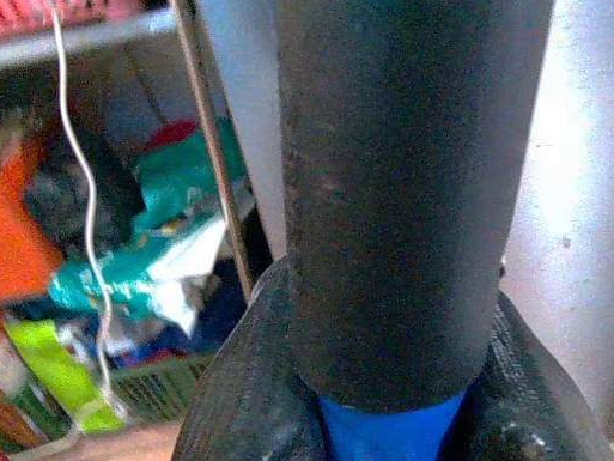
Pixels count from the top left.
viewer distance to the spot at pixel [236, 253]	807 mm
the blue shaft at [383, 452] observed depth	61 mm
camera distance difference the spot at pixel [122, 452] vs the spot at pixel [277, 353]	995 mm
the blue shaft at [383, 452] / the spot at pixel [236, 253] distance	757 mm
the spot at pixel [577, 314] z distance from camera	600 mm
